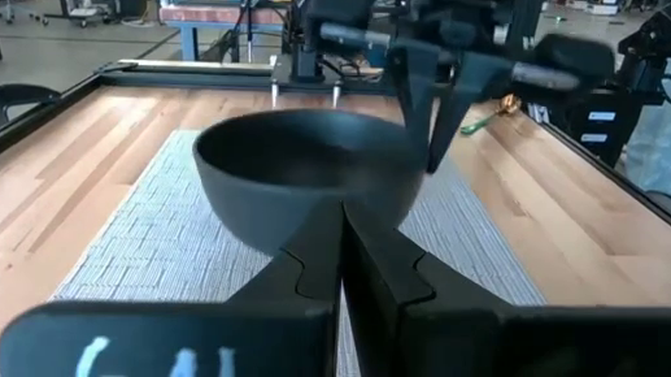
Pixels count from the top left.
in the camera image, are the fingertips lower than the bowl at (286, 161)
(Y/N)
Y.
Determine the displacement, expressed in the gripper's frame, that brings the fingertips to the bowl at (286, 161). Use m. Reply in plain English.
The fingertips will meet the bowl at (286, 161) after a gripper-frame move of 0.027 meters left, 0.062 meters down and 0.195 meters forward.
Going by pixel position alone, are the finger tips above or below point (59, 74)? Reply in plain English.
In the shot, the finger tips are below point (59, 74).
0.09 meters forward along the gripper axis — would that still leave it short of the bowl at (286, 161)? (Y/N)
Y
